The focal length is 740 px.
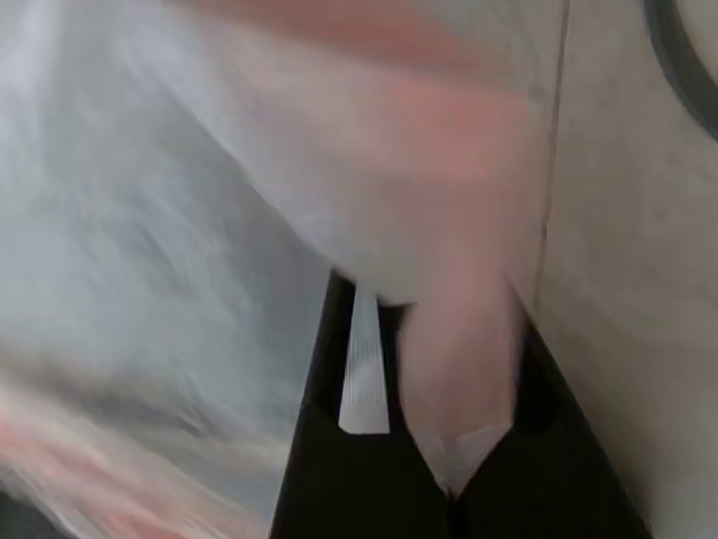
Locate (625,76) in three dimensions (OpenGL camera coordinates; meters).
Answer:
(0.138, 0.100, -0.377)

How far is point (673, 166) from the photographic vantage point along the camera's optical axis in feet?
1.30

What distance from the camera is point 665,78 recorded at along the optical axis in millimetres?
369

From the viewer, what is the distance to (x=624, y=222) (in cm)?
43.2

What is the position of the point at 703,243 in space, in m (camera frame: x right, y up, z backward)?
(0.197, 0.015, -0.420)

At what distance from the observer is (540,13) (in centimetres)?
37.3

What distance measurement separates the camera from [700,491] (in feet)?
1.80

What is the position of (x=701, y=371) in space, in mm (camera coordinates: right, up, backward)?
(221, -66, -479)

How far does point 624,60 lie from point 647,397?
247 mm

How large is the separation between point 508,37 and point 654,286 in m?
0.18

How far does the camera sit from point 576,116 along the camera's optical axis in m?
0.40

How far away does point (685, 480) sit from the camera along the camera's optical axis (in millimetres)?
547

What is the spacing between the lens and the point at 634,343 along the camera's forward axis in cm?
48.6

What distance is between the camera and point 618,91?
0.38 meters
